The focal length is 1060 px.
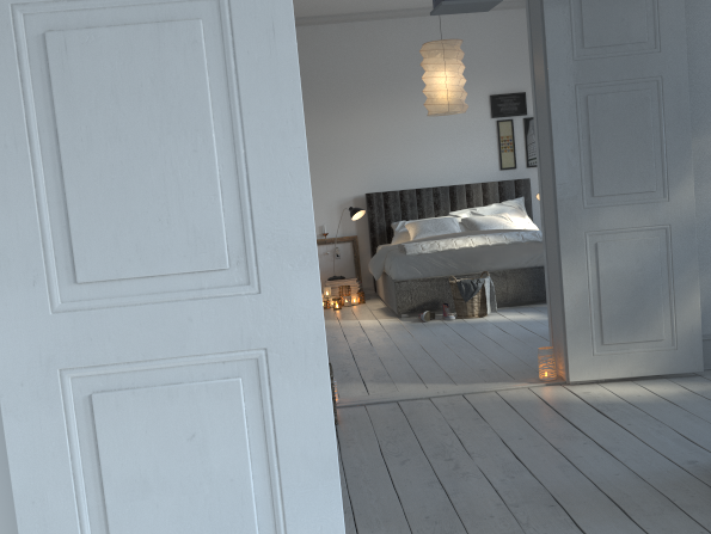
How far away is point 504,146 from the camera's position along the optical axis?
35.7 feet

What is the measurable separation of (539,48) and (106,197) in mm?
3638

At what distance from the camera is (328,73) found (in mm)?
10754

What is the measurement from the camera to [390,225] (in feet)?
35.2

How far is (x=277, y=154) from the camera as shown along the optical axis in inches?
84.3

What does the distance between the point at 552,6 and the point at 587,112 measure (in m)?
0.54

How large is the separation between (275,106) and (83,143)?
39 centimetres

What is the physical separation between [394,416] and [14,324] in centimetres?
305

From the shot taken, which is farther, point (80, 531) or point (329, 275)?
point (329, 275)

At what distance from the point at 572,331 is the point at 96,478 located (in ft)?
11.6

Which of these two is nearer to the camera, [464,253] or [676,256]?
[676,256]

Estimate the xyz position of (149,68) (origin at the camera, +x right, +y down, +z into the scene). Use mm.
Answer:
(-403, -388, 2115)

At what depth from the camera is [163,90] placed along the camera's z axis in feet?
6.95

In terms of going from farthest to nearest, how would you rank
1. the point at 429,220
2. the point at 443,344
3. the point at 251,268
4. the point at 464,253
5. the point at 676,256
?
the point at 429,220 > the point at 464,253 > the point at 443,344 > the point at 676,256 > the point at 251,268

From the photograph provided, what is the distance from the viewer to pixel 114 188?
2.13 m

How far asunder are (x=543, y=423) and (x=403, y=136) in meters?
6.59

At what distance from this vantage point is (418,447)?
4.35 metres

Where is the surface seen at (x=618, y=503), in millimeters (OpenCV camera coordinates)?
(844, 759, 3346)

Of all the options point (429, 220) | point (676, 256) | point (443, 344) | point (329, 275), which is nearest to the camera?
point (676, 256)

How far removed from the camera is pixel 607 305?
5.26 metres

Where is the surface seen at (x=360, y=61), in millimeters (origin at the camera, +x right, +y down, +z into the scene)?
(51, -2056, 10766)

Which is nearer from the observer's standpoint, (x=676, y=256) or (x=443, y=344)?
(x=676, y=256)

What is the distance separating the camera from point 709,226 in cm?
537
